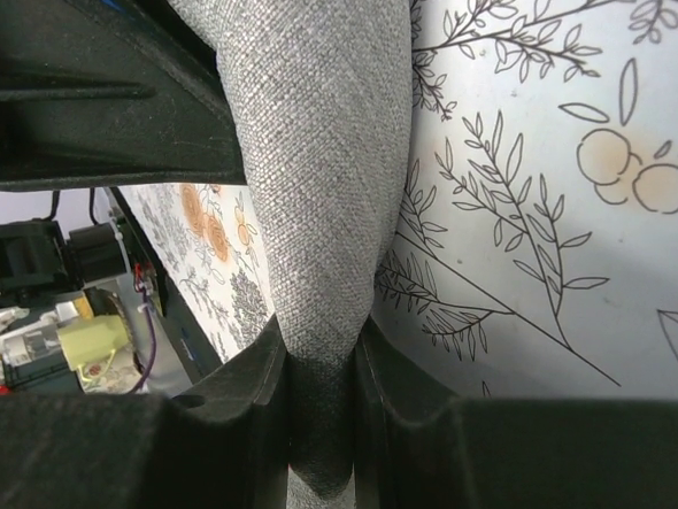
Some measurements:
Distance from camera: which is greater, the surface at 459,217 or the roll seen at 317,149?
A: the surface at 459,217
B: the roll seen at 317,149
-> A
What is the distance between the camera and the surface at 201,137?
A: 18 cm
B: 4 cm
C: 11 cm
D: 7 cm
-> C
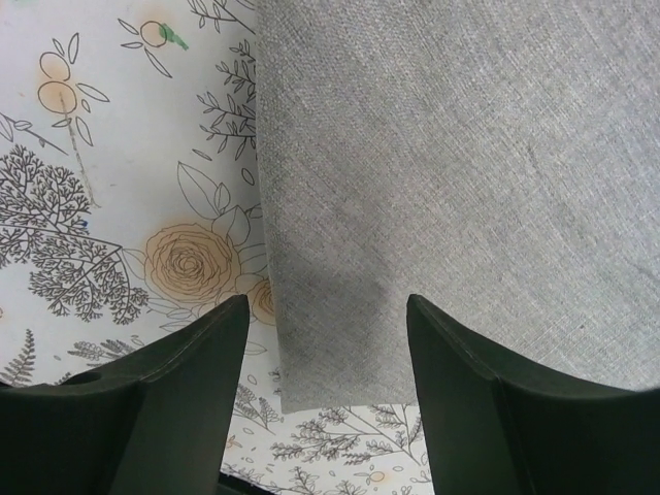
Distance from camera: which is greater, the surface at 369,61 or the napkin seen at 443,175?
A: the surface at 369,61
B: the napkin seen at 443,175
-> B
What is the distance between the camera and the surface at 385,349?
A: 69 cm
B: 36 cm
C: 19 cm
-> C
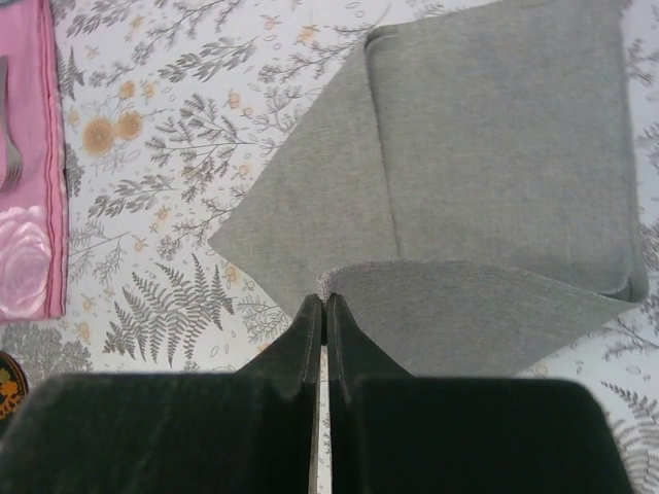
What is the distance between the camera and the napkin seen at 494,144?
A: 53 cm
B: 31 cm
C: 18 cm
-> B
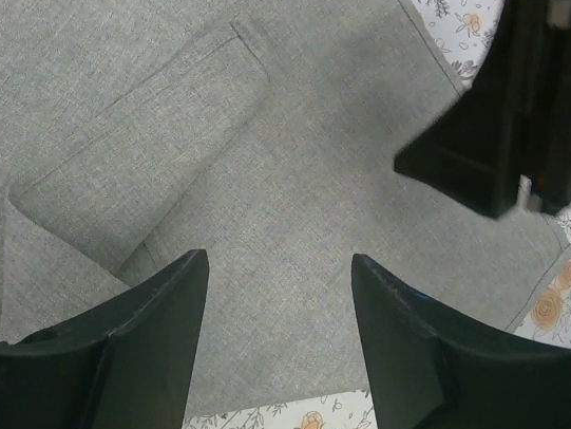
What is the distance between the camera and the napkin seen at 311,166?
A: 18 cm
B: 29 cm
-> B
